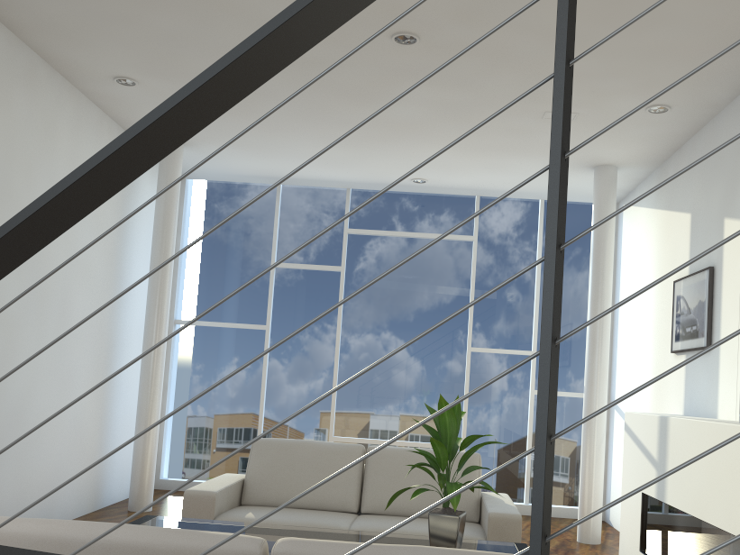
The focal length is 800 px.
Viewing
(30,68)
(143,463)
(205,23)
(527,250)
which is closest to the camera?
(205,23)

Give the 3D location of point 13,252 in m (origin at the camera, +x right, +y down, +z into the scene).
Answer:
(-0.32, -0.02, 0.72)

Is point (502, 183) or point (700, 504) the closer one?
point (700, 504)

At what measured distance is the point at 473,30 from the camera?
3394 mm

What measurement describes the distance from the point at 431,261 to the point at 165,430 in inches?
95.2

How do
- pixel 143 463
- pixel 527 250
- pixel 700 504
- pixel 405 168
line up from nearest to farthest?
pixel 700 504, pixel 143 463, pixel 405 168, pixel 527 250

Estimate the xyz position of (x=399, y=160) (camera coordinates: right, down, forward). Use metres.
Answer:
(0.20, -0.78, 5.41)

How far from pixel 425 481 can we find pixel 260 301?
8.23 ft

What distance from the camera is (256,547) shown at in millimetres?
1657

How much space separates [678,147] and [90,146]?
341 centimetres

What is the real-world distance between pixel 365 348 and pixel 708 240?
2801 mm

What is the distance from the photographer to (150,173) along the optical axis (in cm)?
570

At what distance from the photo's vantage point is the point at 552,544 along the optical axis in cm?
475

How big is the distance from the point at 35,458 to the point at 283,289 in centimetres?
247

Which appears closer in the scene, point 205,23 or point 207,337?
point 205,23

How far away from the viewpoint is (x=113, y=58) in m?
4.01

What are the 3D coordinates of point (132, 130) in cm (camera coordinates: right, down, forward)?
(-19, -12, 67)

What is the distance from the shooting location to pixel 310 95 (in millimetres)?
4317

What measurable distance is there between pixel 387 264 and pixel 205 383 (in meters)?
1.68

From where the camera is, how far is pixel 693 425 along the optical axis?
3.23 meters

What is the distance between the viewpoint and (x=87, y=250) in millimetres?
4713

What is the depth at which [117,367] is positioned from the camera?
17.2 ft

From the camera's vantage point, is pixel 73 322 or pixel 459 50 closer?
pixel 459 50
